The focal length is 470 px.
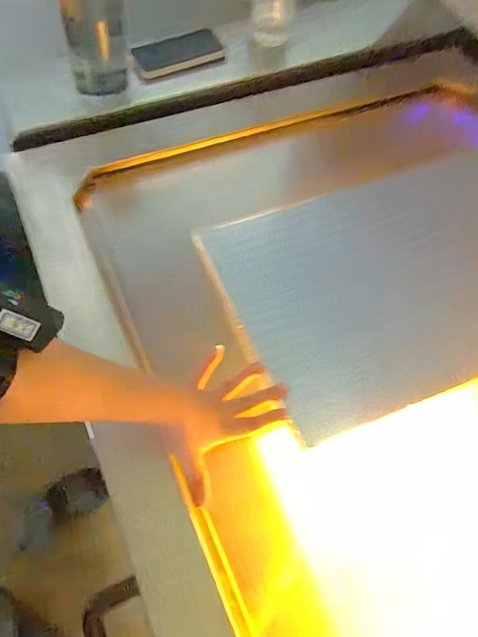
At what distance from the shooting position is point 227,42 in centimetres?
80.1

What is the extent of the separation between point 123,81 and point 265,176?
0.310 m

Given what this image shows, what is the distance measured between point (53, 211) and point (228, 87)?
368 millimetres

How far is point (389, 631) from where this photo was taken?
740mm

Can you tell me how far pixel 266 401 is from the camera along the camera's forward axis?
1.835 ft

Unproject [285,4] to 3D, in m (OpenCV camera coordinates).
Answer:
(0.078, -0.557, 0.833)

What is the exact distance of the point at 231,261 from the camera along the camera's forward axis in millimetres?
917

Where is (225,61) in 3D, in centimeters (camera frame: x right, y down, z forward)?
(-2.6, -43.6, 78.9)

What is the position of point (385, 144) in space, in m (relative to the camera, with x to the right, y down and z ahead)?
(0.275, -0.333, 0.915)

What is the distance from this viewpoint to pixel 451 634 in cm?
72.0

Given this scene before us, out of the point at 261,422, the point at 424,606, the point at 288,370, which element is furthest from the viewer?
the point at 288,370

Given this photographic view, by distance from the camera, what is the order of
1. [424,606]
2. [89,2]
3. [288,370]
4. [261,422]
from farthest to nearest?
[288,370] > [424,606] > [89,2] > [261,422]

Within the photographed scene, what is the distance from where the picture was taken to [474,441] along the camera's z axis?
827 mm

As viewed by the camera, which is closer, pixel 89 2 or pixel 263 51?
pixel 89 2

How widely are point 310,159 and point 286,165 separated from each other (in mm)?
52

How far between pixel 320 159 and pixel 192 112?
274 millimetres

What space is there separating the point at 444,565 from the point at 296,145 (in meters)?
0.758

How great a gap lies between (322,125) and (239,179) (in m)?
0.177

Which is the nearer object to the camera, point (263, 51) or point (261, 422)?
point (261, 422)

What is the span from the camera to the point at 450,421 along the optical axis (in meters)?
0.834

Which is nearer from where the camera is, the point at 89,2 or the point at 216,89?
the point at 89,2

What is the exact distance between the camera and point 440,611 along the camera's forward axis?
74.2cm

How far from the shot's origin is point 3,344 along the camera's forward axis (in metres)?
0.325
